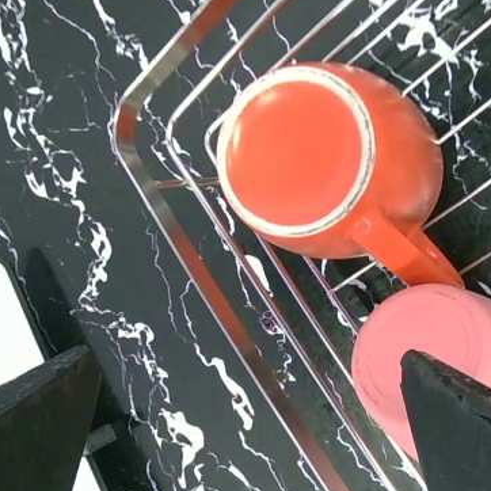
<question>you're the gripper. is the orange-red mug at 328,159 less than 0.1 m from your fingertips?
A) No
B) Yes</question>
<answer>B</answer>
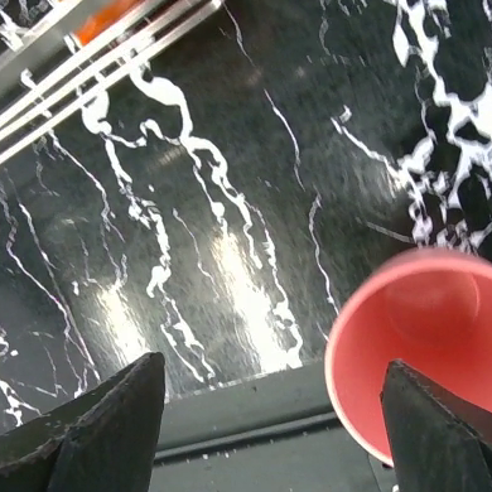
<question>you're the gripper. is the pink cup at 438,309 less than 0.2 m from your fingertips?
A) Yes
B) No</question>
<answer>A</answer>
